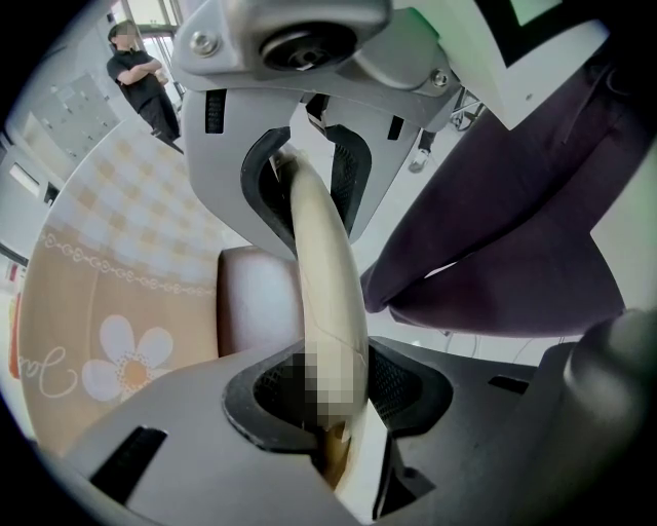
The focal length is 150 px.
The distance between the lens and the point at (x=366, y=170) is 7.9 centimetres.
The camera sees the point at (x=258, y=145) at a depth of 5.4 centimetres.
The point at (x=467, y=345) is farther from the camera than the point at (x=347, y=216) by 52.9 centimetres.
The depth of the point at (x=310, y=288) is 8.7 centimetres.
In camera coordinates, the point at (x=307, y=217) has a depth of 9.7 centimetres.
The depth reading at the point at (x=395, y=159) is 7.6 centimetres.
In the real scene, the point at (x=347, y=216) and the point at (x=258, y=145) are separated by 7.0 centimetres, point to point.
